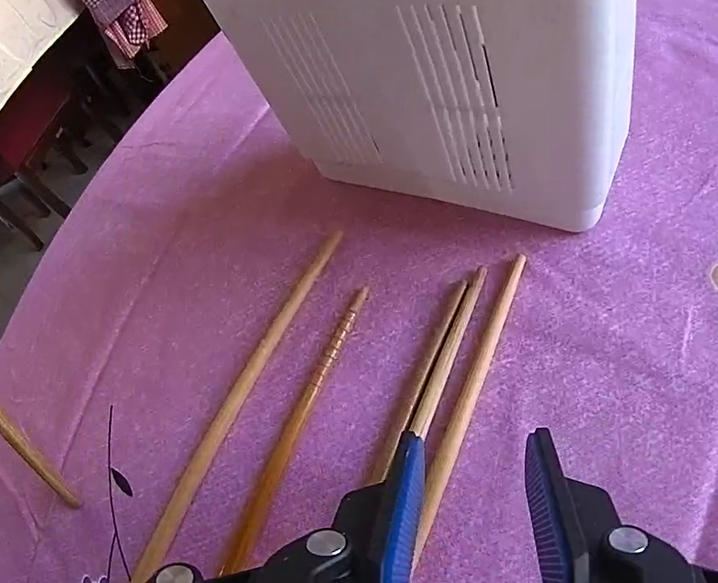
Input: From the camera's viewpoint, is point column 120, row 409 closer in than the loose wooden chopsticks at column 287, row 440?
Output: Nope.
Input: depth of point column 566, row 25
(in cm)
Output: 9.8 centimetres.
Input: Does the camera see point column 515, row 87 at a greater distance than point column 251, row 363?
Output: Nope.
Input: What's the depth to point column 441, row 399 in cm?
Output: 16.2 centimetres.
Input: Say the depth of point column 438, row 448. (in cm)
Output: 15.2 centimetres.
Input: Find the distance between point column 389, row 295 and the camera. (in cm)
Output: 19.0 centimetres.
